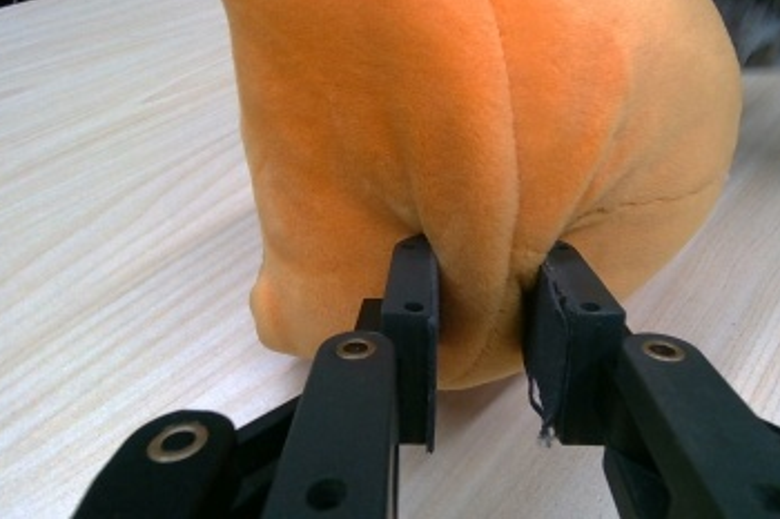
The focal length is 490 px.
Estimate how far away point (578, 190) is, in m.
0.086
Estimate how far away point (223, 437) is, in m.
0.057
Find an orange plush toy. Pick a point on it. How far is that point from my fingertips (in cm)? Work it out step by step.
Where the fingertips would meet: pixel (480, 284), depth ≈ 11.4 cm
Orange plush toy: pixel (495, 116), depth ≈ 7.7 cm
Ahead = object depth - fingertip depth = 7.7 - 11.4 = -3.7 cm
Right of the fingertips ≈ -0.1 cm
Down from the fingertips ≈ -2.9 cm
Distance = √(ahead² + right² + down²) = √((-3.7)² + (-0.1)² + (-2.9)²) = 4.7 cm
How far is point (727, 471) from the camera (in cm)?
4.9
